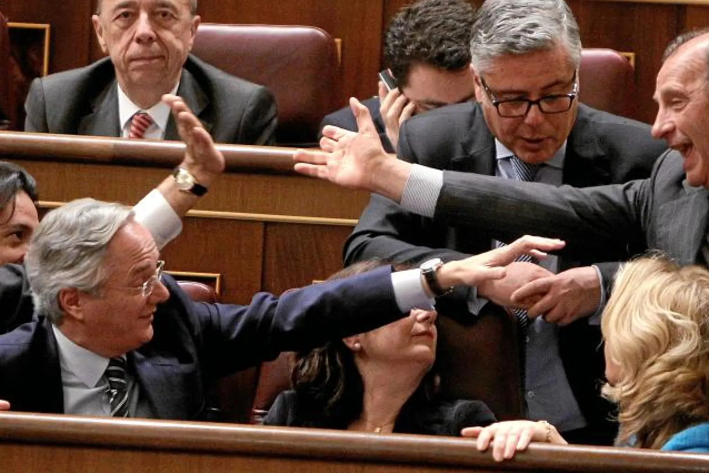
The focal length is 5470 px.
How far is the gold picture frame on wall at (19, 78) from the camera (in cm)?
1003.1
